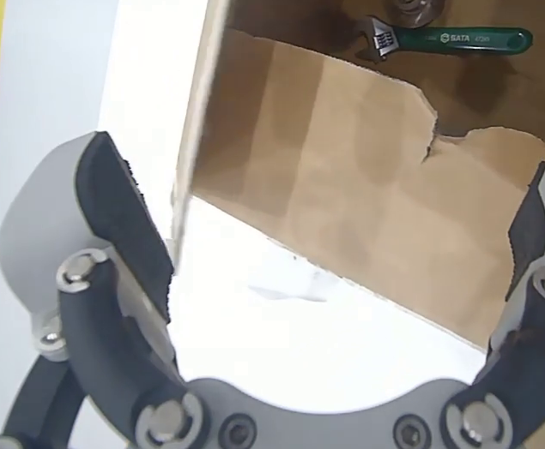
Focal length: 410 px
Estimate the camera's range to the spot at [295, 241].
Roughly 10.4 in
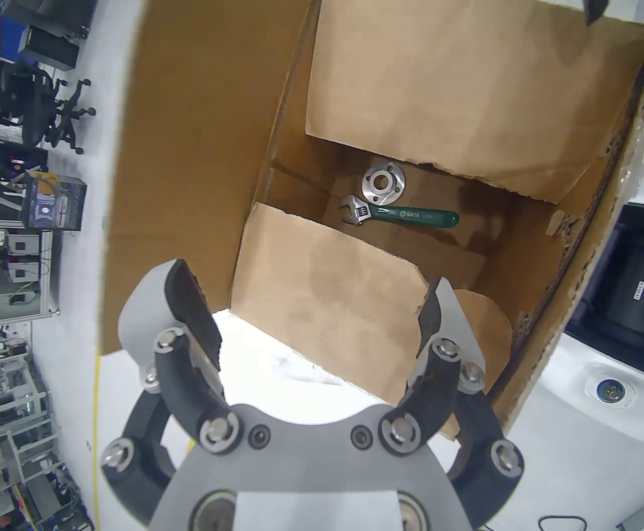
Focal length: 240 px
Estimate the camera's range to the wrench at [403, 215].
Roughly 12.5 in
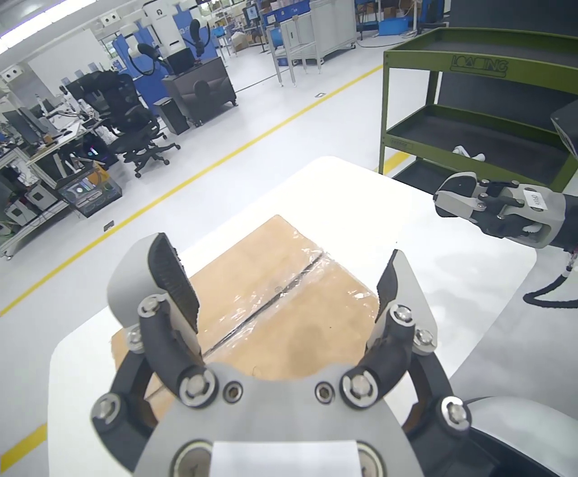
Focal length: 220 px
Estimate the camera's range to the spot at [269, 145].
Roughly 88.4 in
